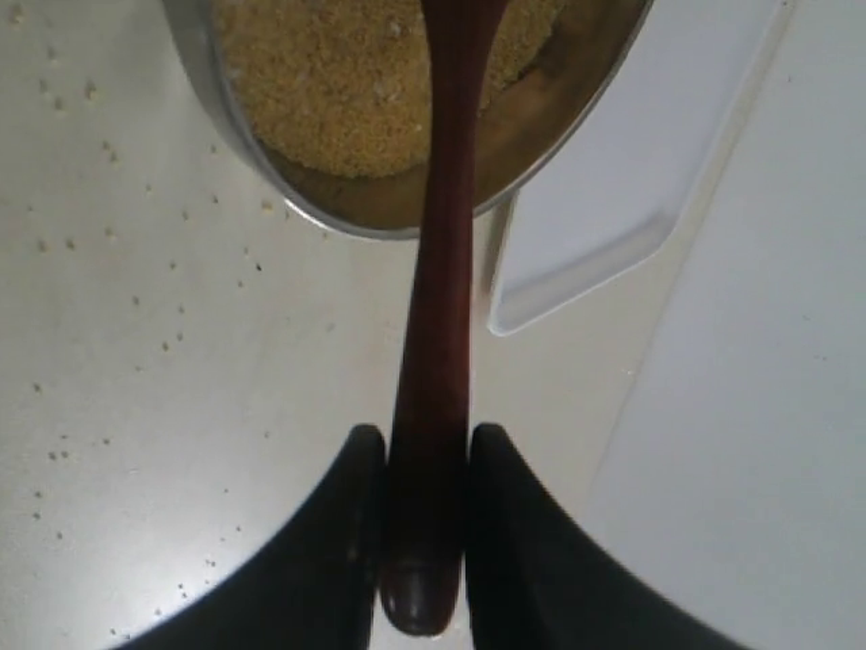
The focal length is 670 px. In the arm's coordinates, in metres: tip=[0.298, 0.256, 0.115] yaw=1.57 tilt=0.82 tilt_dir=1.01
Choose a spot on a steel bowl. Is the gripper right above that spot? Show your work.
Steel bowl: pixel (279, 176)
Spot straight below the gripper: (124, 175)
Gap right in the picture: about 0.011 m
Gap up in the picture: about 0.029 m
Picture right, in the arm's axes = (cos(yaw), sin(yaw)) = (cos(1.57), sin(1.57)) = (0.001, 1.000)
Picture up, in the arm's axes = (-sin(yaw), cos(yaw)) = (-1.000, 0.001)
Move = gap right * picture right + gap up * picture up = 0.011 * (0.001, 1.000) + 0.029 * (-1.000, 0.001) = (-0.029, 0.011) m
Goal = tip + move = (0.298, 0.256) + (-0.029, 0.011) = (0.269, 0.267) m
Length of the move = sqrt((-0.029)^2 + 0.011^2) = 0.031 m
Lined up (within 0.02 m)? 0.031 >= 0.02, so no
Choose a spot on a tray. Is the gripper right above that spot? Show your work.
Tray: pixel (608, 203)
Spot straight below the gripper: (124, 175)
Gap right in the picture: about 0.257 m
Gap up in the picture: about -0.124 m
Picture right, in the arm's axes = (cos(yaw), sin(yaw)) = (cos(1.57), sin(1.57)) = (0.001, 1.000)
Picture up, in the arm's axes = (-sin(yaw), cos(yaw)) = (-1.000, 0.001)
Move = gap right * picture right + gap up * picture up = 0.257 * (0.001, 1.000) + (-0.124) * (-1.000, 0.001) = (0.124, 0.257) m
Goal = tip + move = (0.298, 0.256) + (0.124, 0.257) = (0.422, 0.513) m
Length of the move = sqrt(0.124^2 + 0.257^2) = 0.285 m
Lined up (within 0.02 m)? 0.285 >= 0.02, so no
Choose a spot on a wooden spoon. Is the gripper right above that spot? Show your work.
Wooden spoon: pixel (441, 270)
Spot straight below the gripper: (124, 175)
Gap right in the picture: about 0.014 m
Gap up in the picture: about 0.033 m, after correcting for the viewing angle (in raw pixels, the point is below the landing spot)
Picture right, in the arm's axes = (cos(yaw), sin(yaw)) = (cos(1.57), sin(1.57)) = (0.001, 1.000)
Picture up, in the arm's axes = (-sin(yaw), cos(yaw)) = (-1.000, 0.001)
Move = gap right * picture right + gap up * picture up = 0.014 * (0.001, 1.000) + 0.033 * (-1.000, 0.001) = (-0.033, 0.014) m
Goal = tip + move = (0.298, 0.256) + (-0.033, 0.014) = (0.265, 0.270) m
Length of the move = sqrt((-0.033)^2 + 0.014^2) = 0.036 m
Lined up (within 0.02 m)? 0.036 >= 0.02, so no
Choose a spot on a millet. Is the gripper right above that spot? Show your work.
Millet: pixel (325, 80)
Spot straight below the gripper: (124, 175)
Gap right in the picture: about 0.039 m
Gap up in the picture: about 0.034 m
Picture right, in the arm's axes = (cos(yaw), sin(yaw)) = (cos(1.57), sin(1.57)) = (0.001, 1.000)
Picture up, in the arm's axes = (-sin(yaw), cos(yaw)) = (-1.000, 0.001)
Move = gap right * picture right + gap up * picture up = 0.039 * (0.001, 1.000) + 0.034 * (-1.000, 0.001) = (-0.034, 0.039) m
Goal = tip + move = (0.298, 0.256) + (-0.034, 0.039) = (0.264, 0.295) m
Length of the move = sqrt((-0.034)^2 + 0.039^2) = 0.052 m
Lined up (within 0.02 m)? 0.052 >= 0.02, so no
